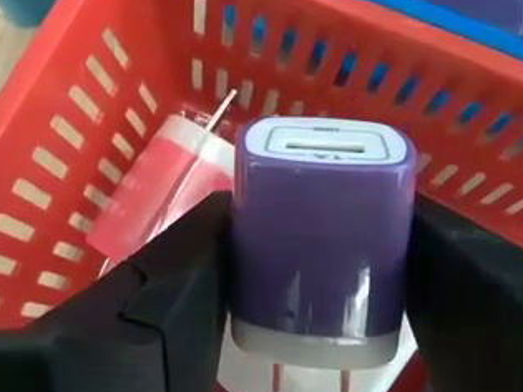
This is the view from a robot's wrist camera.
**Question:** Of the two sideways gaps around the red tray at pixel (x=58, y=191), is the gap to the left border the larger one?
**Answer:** No.

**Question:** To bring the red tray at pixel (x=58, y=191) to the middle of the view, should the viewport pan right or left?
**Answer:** Left.

